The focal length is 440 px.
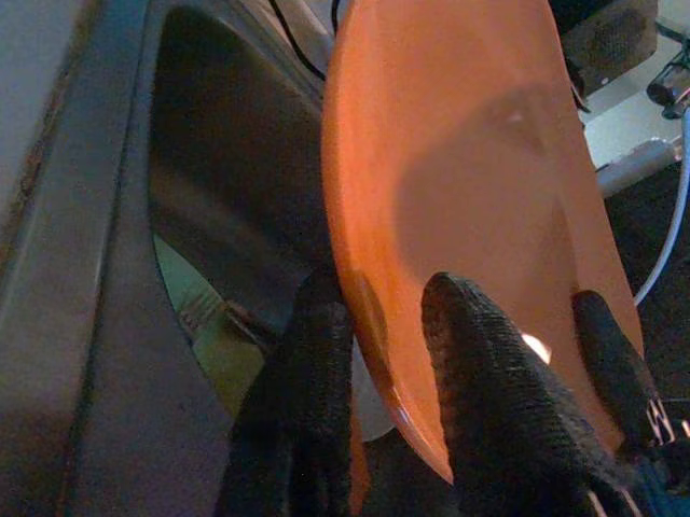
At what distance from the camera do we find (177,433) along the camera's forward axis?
0.134 m

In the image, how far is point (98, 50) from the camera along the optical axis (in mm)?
188

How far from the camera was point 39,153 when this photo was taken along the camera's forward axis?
0.139 m

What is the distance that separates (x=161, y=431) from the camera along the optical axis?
0.129 m

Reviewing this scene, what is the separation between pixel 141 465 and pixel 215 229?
386 mm

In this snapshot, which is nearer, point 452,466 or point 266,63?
point 452,466

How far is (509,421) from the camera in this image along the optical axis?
0.203ft

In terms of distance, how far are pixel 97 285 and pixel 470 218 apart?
131mm

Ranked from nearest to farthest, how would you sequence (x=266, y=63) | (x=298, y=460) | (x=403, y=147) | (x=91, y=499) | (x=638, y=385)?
(x=298, y=460) < (x=91, y=499) < (x=403, y=147) < (x=638, y=385) < (x=266, y=63)

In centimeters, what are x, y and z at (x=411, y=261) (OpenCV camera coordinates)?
(1.9, 0.0, 13.6)

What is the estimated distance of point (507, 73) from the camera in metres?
0.200

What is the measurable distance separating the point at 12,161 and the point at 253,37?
0.286 meters

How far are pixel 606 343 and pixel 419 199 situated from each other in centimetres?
13.9

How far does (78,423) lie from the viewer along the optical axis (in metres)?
0.109

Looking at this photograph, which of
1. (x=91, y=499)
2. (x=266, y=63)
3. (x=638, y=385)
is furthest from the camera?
(x=266, y=63)

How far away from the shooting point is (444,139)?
161 millimetres

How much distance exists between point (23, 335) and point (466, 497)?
0.106m

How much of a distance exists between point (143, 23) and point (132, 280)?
0.544 ft

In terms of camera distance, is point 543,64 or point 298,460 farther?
point 543,64

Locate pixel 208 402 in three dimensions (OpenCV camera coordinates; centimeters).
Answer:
(-4.9, 4.9, 15.1)

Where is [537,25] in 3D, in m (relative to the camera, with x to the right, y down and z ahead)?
(0.091, -0.115, 0.211)

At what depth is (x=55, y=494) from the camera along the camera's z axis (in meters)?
0.098

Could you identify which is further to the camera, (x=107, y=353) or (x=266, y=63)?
(x=266, y=63)
